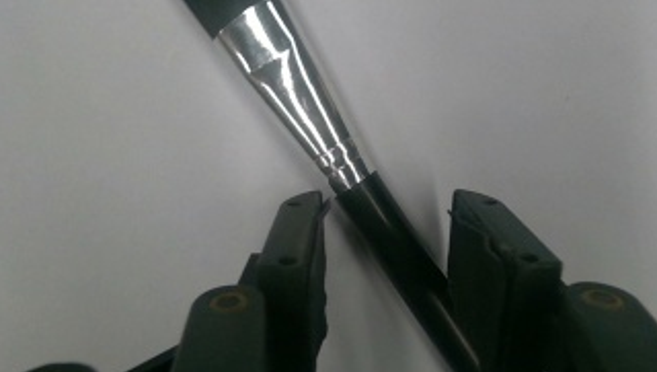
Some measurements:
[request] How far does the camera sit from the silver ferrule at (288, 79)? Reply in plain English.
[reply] The silver ferrule at (288, 79) lies at roughly 10.7 cm from the camera.
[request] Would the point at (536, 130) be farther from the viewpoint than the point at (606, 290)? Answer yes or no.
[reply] yes
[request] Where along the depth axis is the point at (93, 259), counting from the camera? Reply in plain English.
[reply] In this image, the depth of the point at (93, 259) is roughly 11.9 cm.
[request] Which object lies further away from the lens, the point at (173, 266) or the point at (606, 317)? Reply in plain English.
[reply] Of the two, the point at (173, 266) and the point at (606, 317), the farther is the point at (173, 266).
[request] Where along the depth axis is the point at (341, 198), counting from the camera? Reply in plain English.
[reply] The z-distance from the camera to the point at (341, 198) is 9.8 cm.
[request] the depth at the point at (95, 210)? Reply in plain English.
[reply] Relative to the camera, the point at (95, 210) sits at a depth of 11.8 cm.
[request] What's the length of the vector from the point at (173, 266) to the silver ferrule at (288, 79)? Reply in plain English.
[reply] The straight-line distance between the point at (173, 266) and the silver ferrule at (288, 79) is 5.7 cm.
